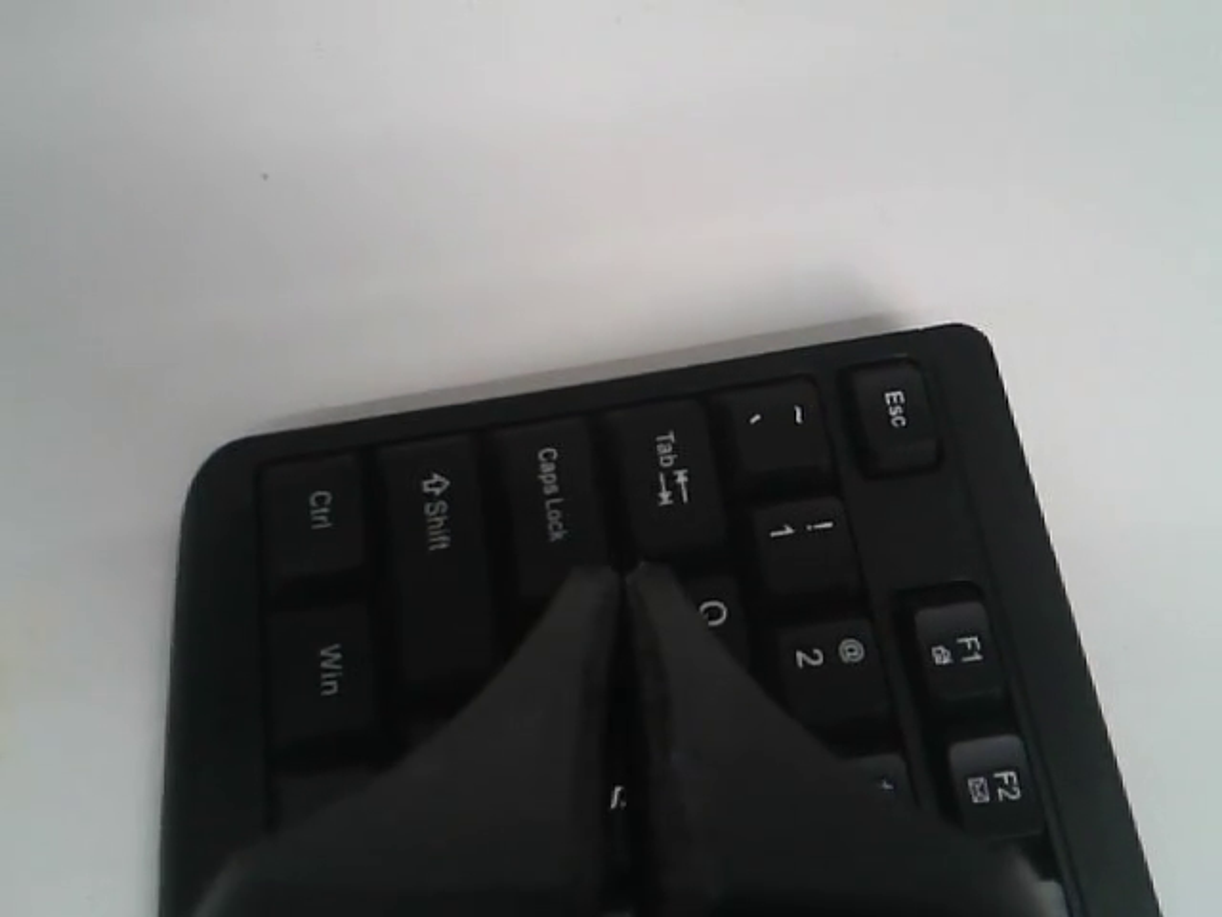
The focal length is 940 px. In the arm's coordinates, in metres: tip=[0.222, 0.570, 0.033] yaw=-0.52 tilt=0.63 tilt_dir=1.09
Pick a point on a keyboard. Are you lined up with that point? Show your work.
Keyboard: at (327, 516)
Where the gripper would land if lowered straight down: (618, 684)
Offset right in the image ~ -0.047 m
Offset up in the image ~ 0.026 m
Image right, in the arm's axes = (cos(yaw), sin(yaw)) = (cos(-0.52), sin(-0.52)) = (0.868, -0.497)
Image up, in the arm's axes = (-sin(yaw), cos(yaw)) = (0.497, 0.868)
Move = offset right * image right + offset up * image up = -0.047 * (0.868, -0.497) + 0.026 * (0.497, 0.868) = (-0.028, 0.046) m
Target = tip + move = (0.222, 0.570) + (-0.028, 0.046) = (0.194, 0.616) m
Distance to move = sqrt((-0.028)**2 + 0.046**2) = 0.054 m
Lined up (within 0.02 m)? 0.054 >= 0.02, so no
